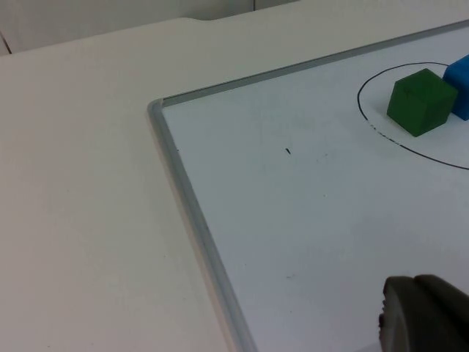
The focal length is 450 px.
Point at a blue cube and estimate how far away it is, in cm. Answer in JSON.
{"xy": [456, 75], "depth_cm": 52.5}
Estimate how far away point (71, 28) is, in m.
0.694
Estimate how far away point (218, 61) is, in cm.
65.2
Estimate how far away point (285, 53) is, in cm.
65.8
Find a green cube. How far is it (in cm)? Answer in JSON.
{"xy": [422, 98], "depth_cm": 50.0}
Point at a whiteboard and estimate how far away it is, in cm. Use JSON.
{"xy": [316, 201], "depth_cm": 47.6}
